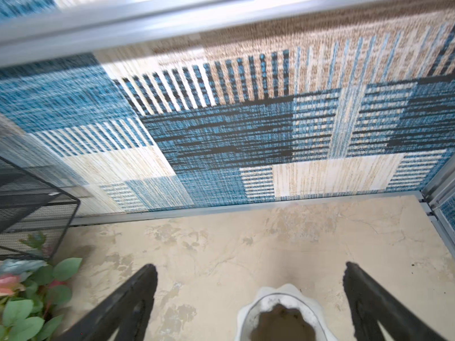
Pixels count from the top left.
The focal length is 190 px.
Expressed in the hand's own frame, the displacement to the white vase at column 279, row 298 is 2 centimetres to the right, 6 centimetres down and 3 centimetres forward.
